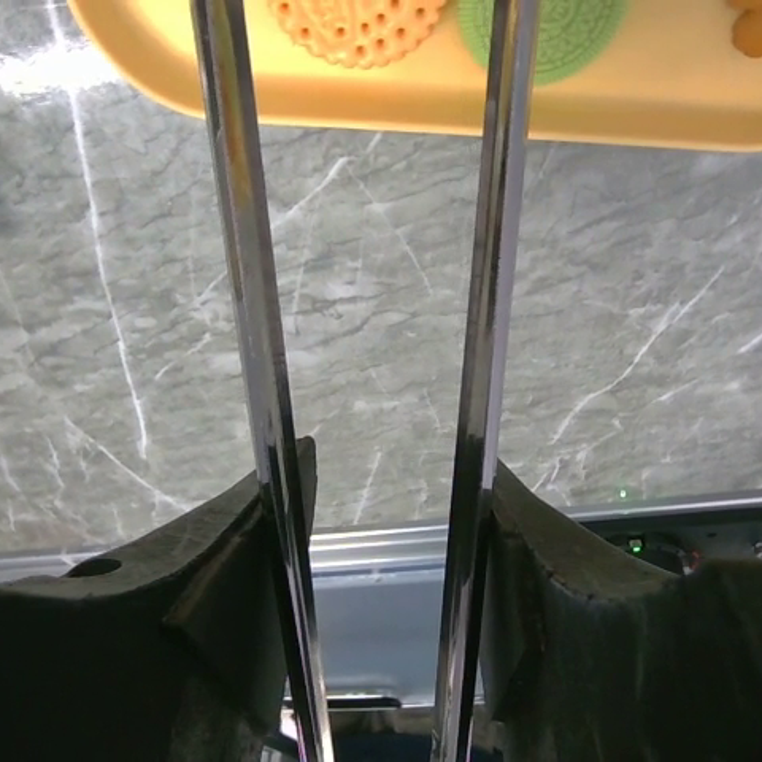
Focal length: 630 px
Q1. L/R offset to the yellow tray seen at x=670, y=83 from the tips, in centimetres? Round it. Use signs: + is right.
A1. +8

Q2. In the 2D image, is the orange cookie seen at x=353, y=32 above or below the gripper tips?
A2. above

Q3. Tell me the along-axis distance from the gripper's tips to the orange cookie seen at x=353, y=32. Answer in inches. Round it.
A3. 4

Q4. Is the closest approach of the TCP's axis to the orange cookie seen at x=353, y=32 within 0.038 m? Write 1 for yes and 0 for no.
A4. 0

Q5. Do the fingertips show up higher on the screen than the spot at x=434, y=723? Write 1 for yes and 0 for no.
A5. 1

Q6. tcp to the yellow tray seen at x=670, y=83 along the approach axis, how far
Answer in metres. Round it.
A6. 0.10

